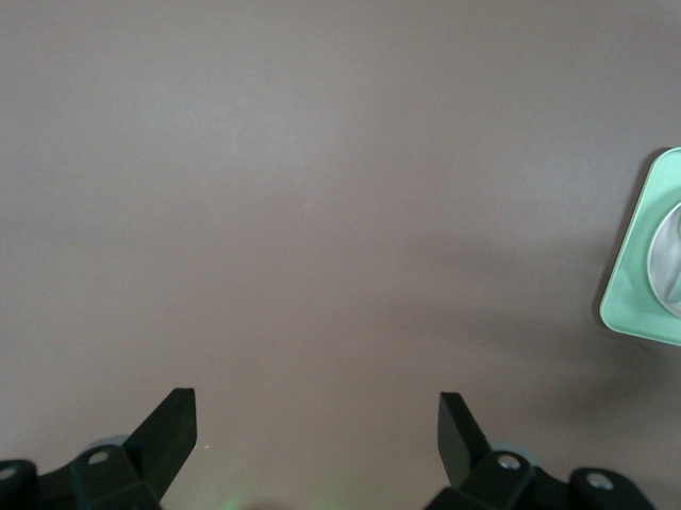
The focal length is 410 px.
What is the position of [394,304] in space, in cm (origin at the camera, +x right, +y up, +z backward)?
(7.5, -6.7, -61.4)

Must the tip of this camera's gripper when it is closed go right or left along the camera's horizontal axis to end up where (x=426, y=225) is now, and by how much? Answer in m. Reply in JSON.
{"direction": "right", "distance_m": 0.128}

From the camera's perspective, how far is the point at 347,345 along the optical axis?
63.0cm

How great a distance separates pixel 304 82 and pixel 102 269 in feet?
1.359

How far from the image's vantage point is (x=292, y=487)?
26.71 inches

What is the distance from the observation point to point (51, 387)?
0.670m

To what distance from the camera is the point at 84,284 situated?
635 mm

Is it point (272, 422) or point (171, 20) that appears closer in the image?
point (171, 20)

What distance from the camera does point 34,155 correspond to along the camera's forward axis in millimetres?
603

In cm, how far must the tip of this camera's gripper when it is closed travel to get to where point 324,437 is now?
54.3

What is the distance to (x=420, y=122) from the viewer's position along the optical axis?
0.566m

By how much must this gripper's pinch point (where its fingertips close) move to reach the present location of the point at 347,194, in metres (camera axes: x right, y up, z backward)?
(0.015, 0.154, -0.425)

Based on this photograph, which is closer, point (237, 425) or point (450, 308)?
point (450, 308)

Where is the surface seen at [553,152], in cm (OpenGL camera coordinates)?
(28.9, 14.7, -56.3)

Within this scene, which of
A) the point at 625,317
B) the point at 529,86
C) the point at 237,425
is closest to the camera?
the point at 529,86

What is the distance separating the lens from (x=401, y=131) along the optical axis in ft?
1.867

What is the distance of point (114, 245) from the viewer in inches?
24.45

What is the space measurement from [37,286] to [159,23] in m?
0.437

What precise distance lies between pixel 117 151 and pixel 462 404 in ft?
2.041

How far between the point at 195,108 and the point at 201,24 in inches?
4.37

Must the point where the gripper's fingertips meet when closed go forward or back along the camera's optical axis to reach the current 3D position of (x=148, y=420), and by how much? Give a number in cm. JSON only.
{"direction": "back", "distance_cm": 4.0}

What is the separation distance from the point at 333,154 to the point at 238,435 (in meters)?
0.469

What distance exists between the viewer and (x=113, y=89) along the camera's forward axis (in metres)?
0.580

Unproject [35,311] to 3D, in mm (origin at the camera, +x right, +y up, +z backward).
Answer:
(-488, -83, -647)

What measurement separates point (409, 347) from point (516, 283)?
0.184 meters

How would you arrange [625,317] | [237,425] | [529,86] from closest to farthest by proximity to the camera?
[529,86] < [625,317] < [237,425]
